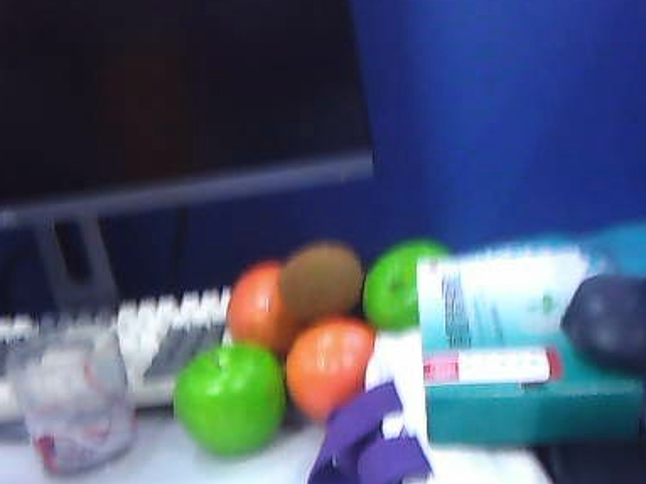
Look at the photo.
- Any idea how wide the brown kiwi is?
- ~62 millimetres
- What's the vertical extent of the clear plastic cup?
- ~87 millimetres
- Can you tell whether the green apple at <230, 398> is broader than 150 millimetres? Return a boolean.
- False
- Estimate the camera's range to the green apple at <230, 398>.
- ~526 millimetres
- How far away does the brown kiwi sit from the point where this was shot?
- ~550 millimetres
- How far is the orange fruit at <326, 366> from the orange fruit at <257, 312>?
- ~88 millimetres
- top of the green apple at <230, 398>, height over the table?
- ~65 millimetres
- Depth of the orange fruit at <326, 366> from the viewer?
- ~531 millimetres
